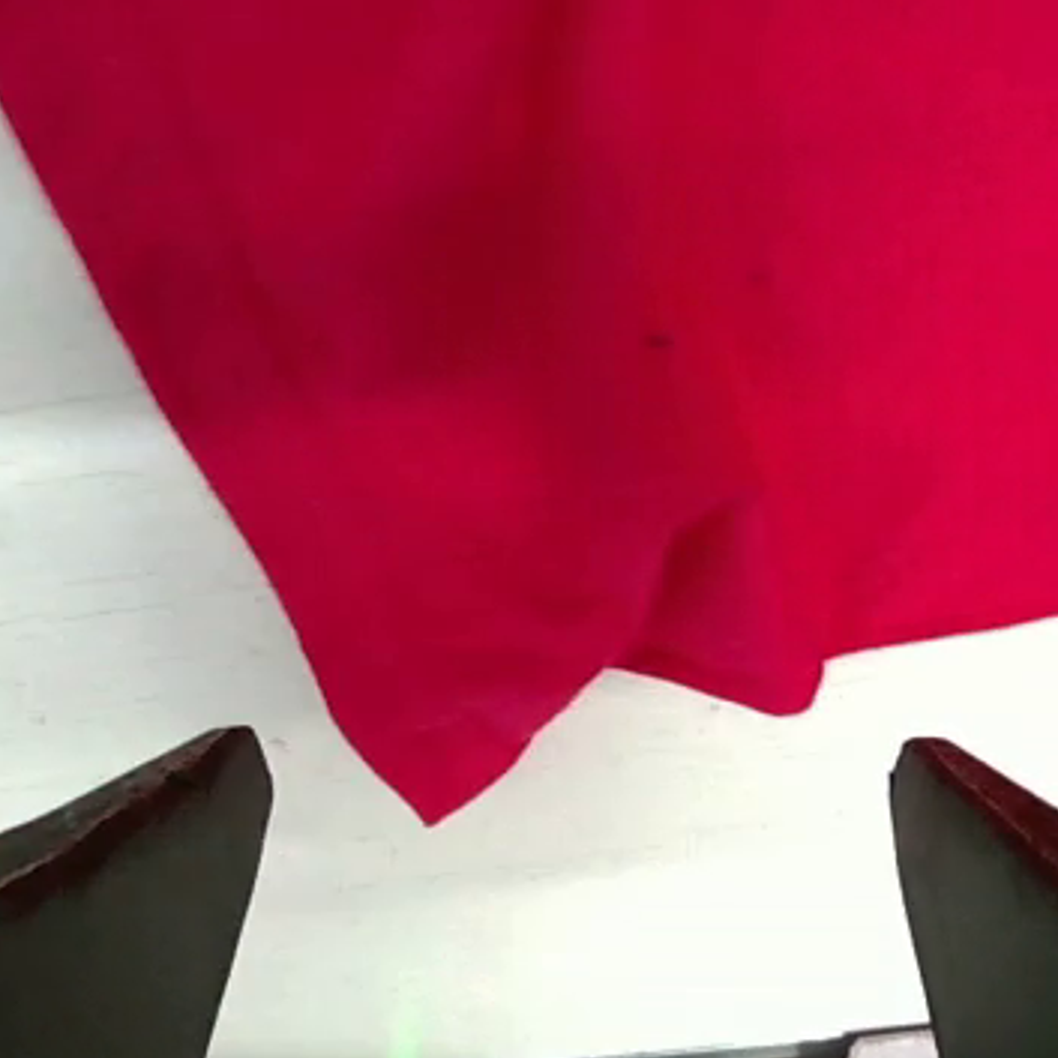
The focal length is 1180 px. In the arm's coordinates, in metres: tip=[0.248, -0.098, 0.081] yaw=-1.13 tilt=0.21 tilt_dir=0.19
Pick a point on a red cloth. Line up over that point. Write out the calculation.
Red cloth: at (708, 295)
Spot straight below the gripper: (566, 496)
Offset right in the image ≈ 0.023 m
Offset up in the image ≈ 0.035 m
Image right, in the arm's axes = (cos(yaw), sin(yaw)) = (cos(-1.13), sin(-1.13)) = (0.427, -0.904)
Image up, in the arm's axes = (-sin(yaw), cos(yaw)) = (0.904, 0.427)
Move = offset right * image right + offset up * image up = 0.023 * (0.427, -0.904) + 0.035 * (0.904, 0.427) = (0.041, -0.006) m
Goal = tip + move = (0.248, -0.098) + (0.041, -0.006) = (0.289, -0.104) m
Distance to move = sqrt(0.041^2 + (-0.006)^2) = 0.041 m
Lined up to begin with (within 0.02 m)? 0.041 >= 0.02, so no
